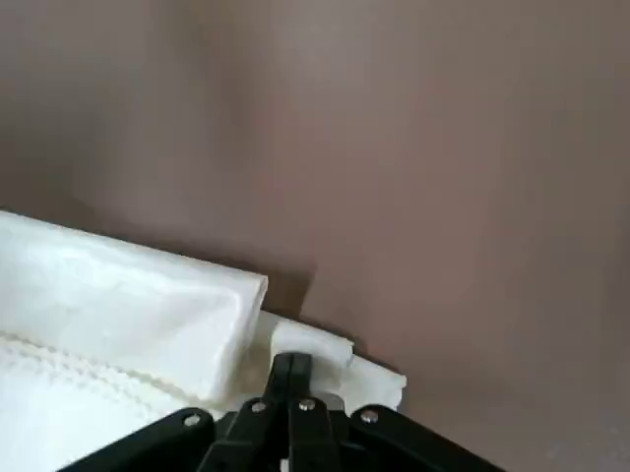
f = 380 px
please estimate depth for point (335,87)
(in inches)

Depth: 7.1 inches.

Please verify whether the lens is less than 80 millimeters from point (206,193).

no

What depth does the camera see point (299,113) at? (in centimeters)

18.0 centimeters, roughly.

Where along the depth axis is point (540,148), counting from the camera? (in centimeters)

About 16.2 centimeters from the camera.

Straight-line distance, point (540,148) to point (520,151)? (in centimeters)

Approximately 0.9 centimeters.

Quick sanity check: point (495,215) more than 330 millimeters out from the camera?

no

